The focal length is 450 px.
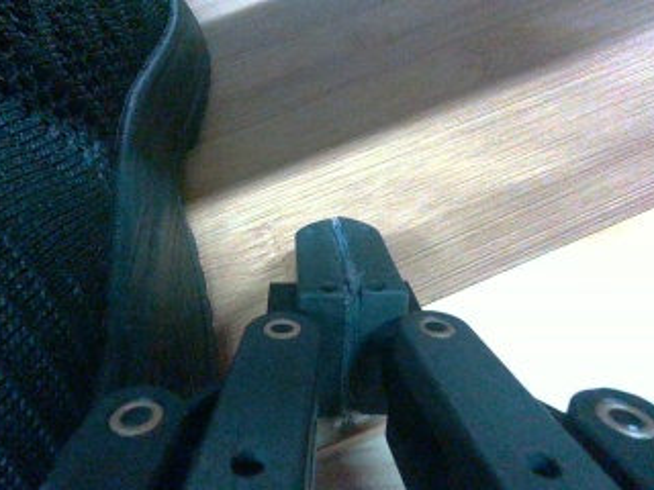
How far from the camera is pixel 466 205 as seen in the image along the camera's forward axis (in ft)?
0.413

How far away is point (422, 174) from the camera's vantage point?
13.3 cm

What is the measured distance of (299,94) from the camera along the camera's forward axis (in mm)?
157

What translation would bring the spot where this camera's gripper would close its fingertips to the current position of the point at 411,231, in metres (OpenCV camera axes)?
(0.022, -0.011, 0.009)

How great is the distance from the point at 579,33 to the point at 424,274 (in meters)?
0.110

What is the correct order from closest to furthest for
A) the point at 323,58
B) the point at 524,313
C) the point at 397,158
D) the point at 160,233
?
the point at 160,233 → the point at 524,313 → the point at 397,158 → the point at 323,58

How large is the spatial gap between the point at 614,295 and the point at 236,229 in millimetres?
97

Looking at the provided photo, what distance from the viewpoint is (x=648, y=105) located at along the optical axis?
138 mm

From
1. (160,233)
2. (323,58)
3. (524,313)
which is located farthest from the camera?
(323,58)

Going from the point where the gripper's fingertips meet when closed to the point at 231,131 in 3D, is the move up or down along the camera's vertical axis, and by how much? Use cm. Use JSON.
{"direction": "up", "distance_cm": 4.7}

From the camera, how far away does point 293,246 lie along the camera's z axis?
124 mm

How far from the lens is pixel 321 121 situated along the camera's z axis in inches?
5.85

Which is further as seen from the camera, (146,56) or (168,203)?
(146,56)

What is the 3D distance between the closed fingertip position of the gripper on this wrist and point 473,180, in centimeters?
5.1

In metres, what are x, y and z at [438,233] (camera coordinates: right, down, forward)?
(0.030, -0.003, 0.122)

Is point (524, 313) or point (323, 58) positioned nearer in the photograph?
point (524, 313)

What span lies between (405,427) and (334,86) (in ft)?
0.400

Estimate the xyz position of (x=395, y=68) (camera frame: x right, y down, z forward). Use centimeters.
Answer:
(2.4, -6.3, 15.9)

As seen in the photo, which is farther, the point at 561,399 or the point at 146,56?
the point at 146,56

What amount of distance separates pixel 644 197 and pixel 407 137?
6.4cm

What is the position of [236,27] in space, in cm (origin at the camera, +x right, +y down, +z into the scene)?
(-3.8, -9.2, 18.3)

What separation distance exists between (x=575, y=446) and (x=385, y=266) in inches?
1.65

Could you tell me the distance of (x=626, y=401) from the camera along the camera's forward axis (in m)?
0.060

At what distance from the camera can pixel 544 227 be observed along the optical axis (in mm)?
120

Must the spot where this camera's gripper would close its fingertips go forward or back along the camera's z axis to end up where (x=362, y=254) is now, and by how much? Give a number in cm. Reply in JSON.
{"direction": "back", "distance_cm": 2.6}

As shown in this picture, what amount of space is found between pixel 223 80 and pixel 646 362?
0.507 ft

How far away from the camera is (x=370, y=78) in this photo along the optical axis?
157 mm
